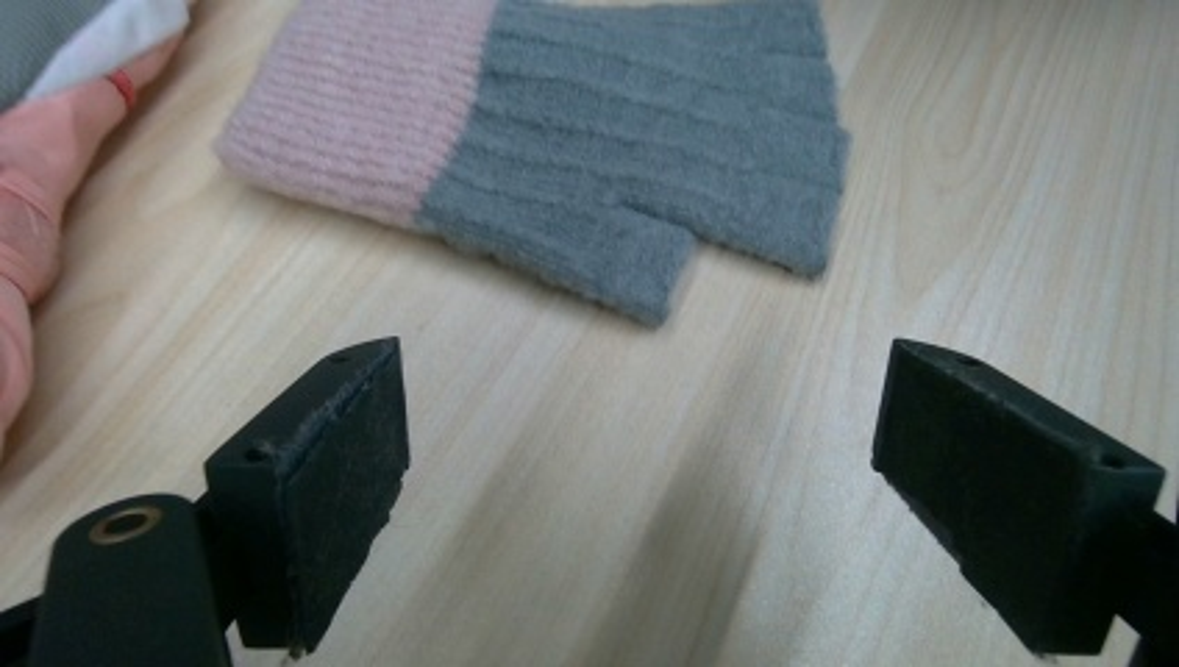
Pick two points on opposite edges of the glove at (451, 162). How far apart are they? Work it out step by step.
Real size ≈ 16.1 cm
Edges: (226, 162), (843, 162)
Apparent size = 843 − 226 = 617 px
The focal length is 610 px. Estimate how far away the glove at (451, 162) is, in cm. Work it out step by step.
Depth = focal length × real size / apparent size = 610 × 16.1 / 617 = 15.9 cm
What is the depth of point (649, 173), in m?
0.16
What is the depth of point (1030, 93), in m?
0.19
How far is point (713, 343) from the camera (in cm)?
14.6
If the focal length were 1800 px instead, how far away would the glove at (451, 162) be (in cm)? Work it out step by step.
Depth = focal length × real size / apparent size = 1800 × 16.1 / 617 = 47.0 cm
